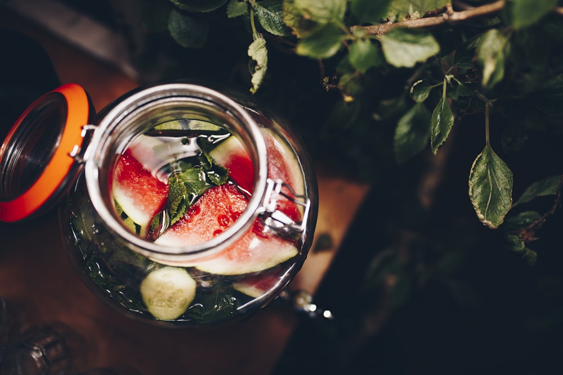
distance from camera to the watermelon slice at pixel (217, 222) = 35.6 centimeters
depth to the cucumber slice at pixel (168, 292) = 34.4 centimeters
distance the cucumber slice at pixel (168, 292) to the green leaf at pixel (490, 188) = 22.8 centimeters
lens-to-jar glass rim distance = 32.9 centimeters
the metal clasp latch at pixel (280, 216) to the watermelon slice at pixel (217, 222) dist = 5.1 centimeters
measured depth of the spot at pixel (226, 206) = 35.9 centimeters
